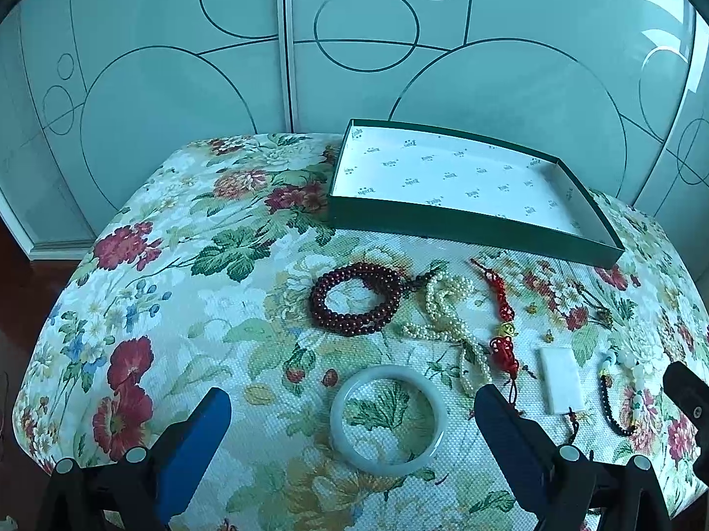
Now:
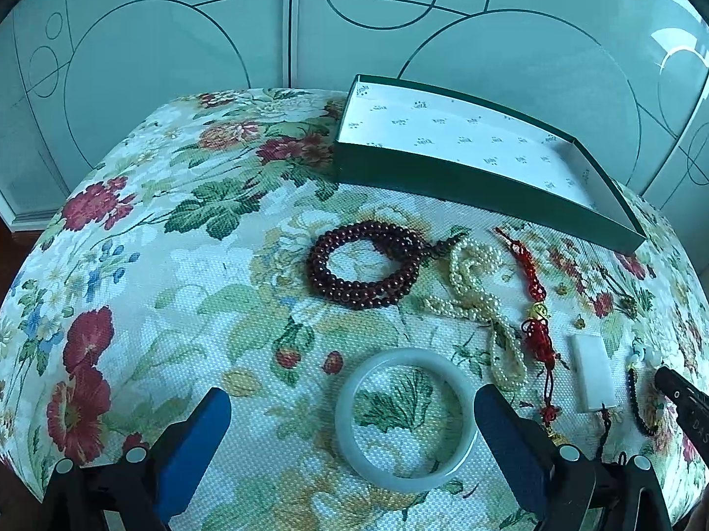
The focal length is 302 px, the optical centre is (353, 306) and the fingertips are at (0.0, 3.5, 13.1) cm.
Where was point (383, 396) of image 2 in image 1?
[369, 402]
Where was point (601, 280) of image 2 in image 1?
[576, 296]
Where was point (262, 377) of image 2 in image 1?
[275, 389]
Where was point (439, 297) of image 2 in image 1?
[415, 323]
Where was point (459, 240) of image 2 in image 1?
[434, 274]
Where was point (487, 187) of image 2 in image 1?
[464, 223]
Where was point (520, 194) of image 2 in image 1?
[496, 227]
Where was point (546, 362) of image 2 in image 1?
[511, 373]
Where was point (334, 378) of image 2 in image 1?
[331, 390]
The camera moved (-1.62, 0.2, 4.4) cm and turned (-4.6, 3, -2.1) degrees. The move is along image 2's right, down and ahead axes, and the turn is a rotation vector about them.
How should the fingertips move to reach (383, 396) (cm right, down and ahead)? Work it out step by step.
Same point in image 1: (369, 402)
Lens distortion: small
Without the rotation = (369, 402) rotated by (4.6, -3, 2.1) degrees = (350, 376)
Disparity in x = 350 - 383 = -33 px
Pixels from centre = 350 - 353 = -3 px
Depth = (focal length · move right - pixels from centre · move ahead) / disparity = (302 · (-1.62) - (-3) · 4.4) / (-33) = (-489.24 - (-13.2)) / (-33) = -476.04 / (-33) = 14.4 cm
Right of the camera = (x - centre x) · depth / focal length = (383 - 353) · 14.4 / 302 = 1.4 cm
Down from the camera = (y - centre y) · depth / focal length = (396 - 306) · 14.4 / 302 = 4.3 cm
Offset = (right, down, depth) - fingertips = (1.4, 4.3, 14.4) - (0.0, 3.5, 13.1) = (1.4, 0.8, 1.3) cm
If I closed now, would that point be between the fingertips? maybe
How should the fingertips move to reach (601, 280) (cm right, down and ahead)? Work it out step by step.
Same point in image 1: (576, 296)
Lens distortion: too large to triangulate
Depth by eye ≈ 20.2 cm
Right of the camera ≈ 22.2 cm
Down from the camera ≈ -2.3 cm
Offset = (right, down, depth) - fingertips = (22.2, -2.3, 20.2) - (0.0, 3.5, 13.1) = (22.2, -5.8, 7.1) cm
If I closed now, would that point be between the fingertips? no
